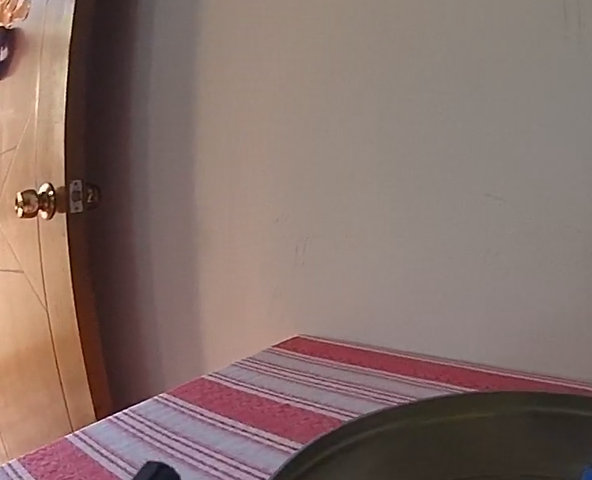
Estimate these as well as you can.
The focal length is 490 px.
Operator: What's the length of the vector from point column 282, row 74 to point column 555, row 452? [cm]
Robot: about 52.2 centimeters
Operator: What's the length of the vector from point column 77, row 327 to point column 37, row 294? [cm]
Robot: about 13.6 centimeters
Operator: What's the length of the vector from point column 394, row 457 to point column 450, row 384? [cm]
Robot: about 21.8 centimeters
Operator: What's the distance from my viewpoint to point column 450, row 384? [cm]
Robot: about 44.0 centimeters
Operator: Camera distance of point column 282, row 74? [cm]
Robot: about 60.1 centimeters
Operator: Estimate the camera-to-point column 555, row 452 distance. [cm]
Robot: about 23.6 centimeters
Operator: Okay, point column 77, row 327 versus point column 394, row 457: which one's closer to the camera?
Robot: point column 394, row 457
